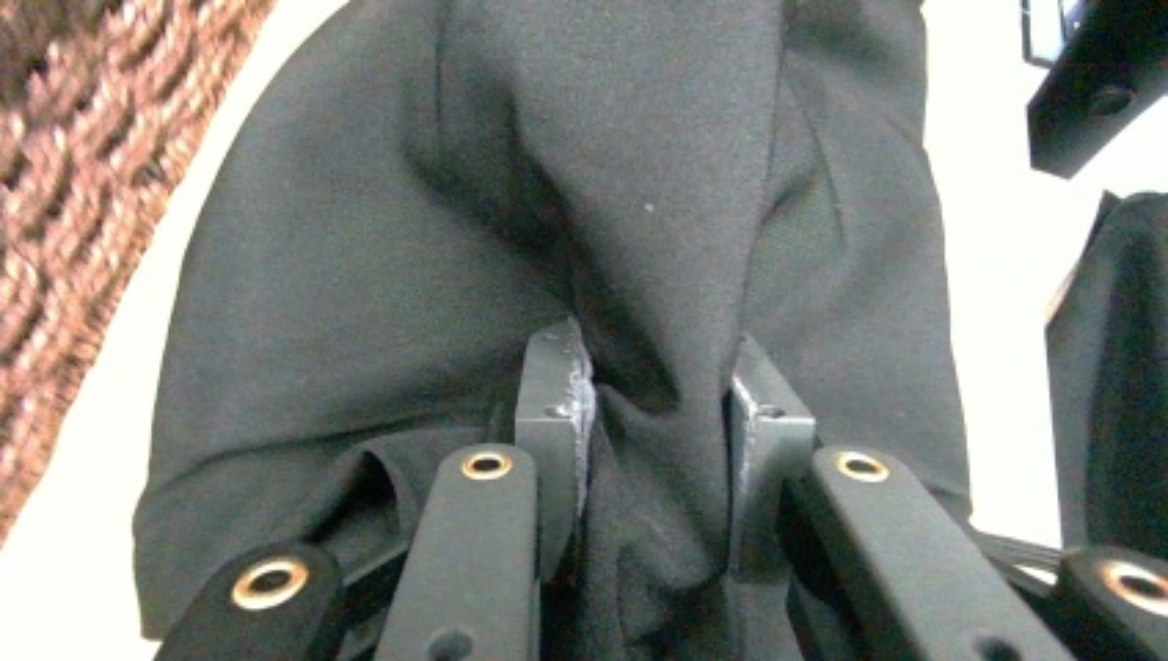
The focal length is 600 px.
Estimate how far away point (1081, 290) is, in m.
0.228
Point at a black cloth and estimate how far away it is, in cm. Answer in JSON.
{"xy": [637, 166], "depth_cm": 8.2}
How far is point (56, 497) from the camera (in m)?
0.135
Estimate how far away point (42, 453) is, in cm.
13.4
